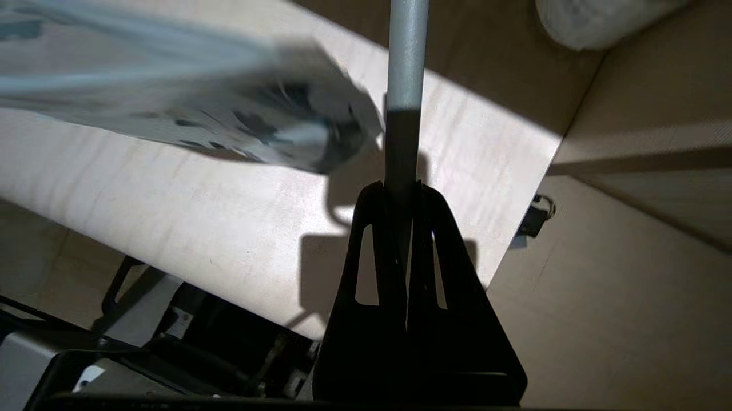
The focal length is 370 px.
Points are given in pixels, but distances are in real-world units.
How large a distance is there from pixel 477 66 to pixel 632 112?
0.10 meters

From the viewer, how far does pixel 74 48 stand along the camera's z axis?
0.804 feet

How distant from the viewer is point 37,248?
1.02 meters

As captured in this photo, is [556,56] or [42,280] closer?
[556,56]

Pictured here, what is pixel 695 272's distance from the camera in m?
0.99

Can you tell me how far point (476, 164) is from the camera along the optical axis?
253 millimetres

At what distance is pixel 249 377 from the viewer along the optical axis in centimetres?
53.5

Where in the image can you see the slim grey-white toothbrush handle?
(406, 85)

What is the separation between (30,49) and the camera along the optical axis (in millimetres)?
246

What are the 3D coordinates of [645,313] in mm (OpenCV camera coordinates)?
(719, 281, 952)

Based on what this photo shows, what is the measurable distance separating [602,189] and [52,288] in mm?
1520

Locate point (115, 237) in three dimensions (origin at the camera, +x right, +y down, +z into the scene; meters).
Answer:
(-0.179, 0.023, 0.259)

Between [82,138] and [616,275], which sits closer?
[82,138]

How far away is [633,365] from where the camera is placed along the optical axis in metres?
0.97

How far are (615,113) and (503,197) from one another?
3.20 inches

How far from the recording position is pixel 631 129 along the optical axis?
19.9cm

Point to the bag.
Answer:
(199, 108)

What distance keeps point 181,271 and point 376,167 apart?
15.7cm
